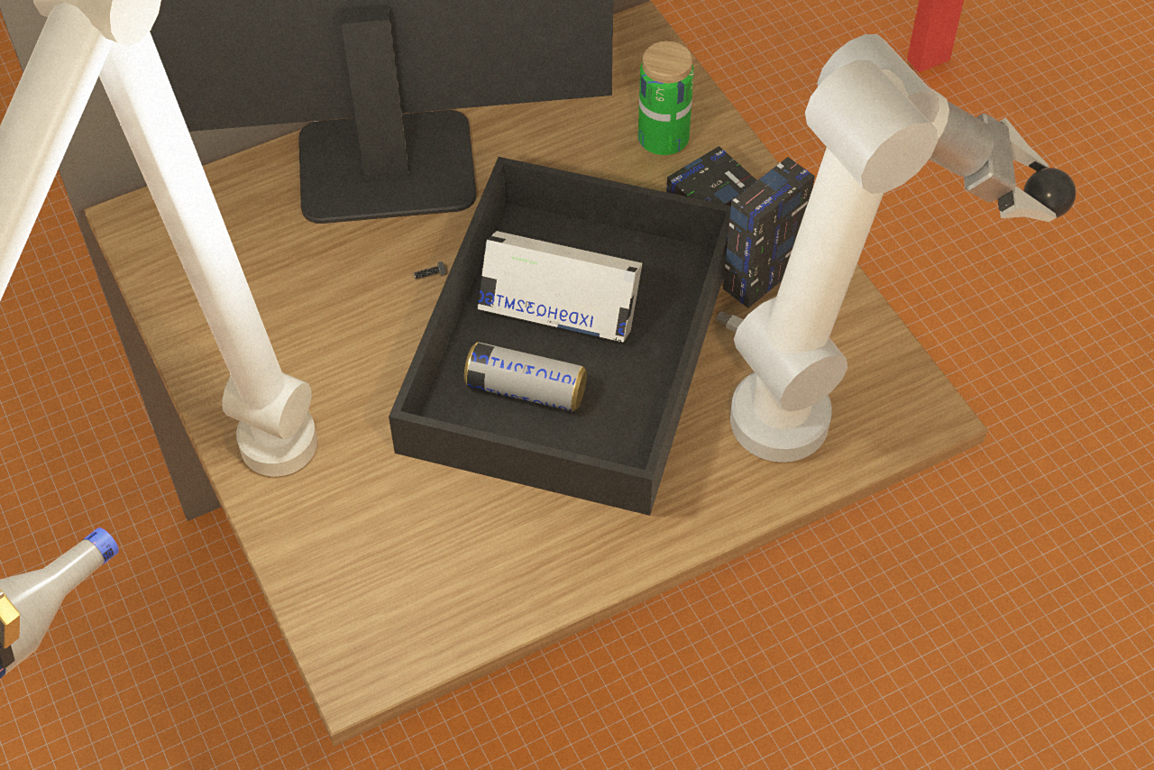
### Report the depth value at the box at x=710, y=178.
2.20 m.

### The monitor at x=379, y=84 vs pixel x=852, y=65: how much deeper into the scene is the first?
0.44 m.

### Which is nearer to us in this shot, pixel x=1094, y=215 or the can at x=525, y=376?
The can at x=525, y=376.

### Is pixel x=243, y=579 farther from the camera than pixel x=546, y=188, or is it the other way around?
Pixel x=243, y=579.

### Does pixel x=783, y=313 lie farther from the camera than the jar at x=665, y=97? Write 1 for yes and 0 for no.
0

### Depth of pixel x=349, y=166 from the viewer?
2.24 m.

